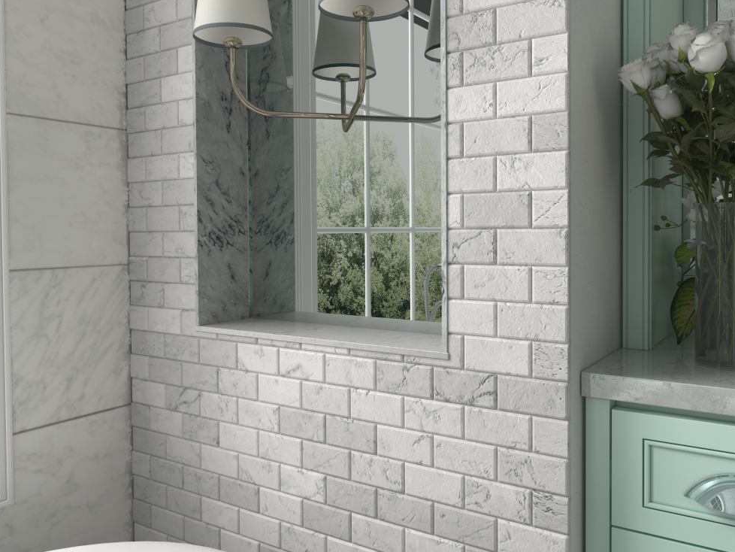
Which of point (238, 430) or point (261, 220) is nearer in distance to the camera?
point (238, 430)

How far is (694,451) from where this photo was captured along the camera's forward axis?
1126 mm

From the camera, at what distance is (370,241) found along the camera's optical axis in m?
1.59

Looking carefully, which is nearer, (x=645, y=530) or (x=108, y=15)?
(x=645, y=530)

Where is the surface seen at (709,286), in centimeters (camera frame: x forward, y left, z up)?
(124, -63, -2)

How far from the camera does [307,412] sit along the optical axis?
4.91 ft

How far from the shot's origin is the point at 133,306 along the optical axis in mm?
1826

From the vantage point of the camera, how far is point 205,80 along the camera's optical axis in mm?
1662

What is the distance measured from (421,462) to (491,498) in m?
0.16

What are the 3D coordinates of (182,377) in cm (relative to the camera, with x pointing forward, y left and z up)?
(172, 47, -26)

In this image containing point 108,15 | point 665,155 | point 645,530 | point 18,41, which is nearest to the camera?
point 645,530

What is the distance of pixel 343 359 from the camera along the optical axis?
4.69ft

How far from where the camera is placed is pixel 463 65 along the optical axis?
4.06 feet

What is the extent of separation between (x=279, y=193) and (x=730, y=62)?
106cm

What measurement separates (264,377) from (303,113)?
63 cm

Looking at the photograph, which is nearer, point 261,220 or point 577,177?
point 577,177

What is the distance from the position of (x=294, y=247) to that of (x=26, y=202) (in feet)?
2.13

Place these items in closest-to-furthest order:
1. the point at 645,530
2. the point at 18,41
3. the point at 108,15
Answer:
the point at 645,530, the point at 18,41, the point at 108,15

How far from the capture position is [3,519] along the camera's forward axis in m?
1.57

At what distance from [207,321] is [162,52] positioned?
0.71m

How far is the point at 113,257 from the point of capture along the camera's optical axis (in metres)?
1.78

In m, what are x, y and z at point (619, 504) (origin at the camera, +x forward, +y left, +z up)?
(1.20, -0.45, -0.41)

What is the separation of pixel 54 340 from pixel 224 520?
0.61 m
